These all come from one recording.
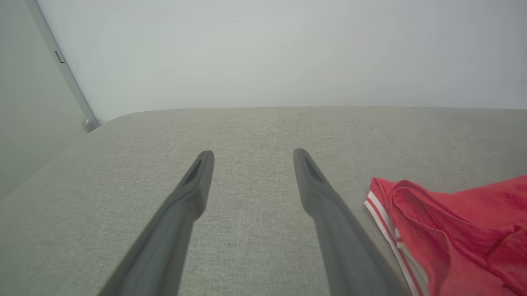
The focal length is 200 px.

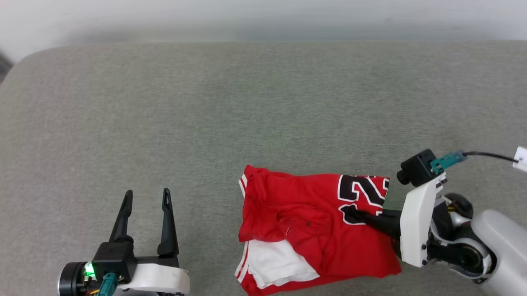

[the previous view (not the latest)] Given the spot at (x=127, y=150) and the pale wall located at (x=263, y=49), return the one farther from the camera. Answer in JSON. {"estimate": "pale wall located at (x=263, y=49)"}
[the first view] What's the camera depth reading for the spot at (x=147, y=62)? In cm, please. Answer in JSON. {"estimate_cm": 60.7}
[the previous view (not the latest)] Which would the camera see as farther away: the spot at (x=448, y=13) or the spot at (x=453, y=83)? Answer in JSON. {"estimate": "spot at (x=453, y=83)"}
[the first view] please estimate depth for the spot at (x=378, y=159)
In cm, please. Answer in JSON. {"estimate_cm": 27.2}
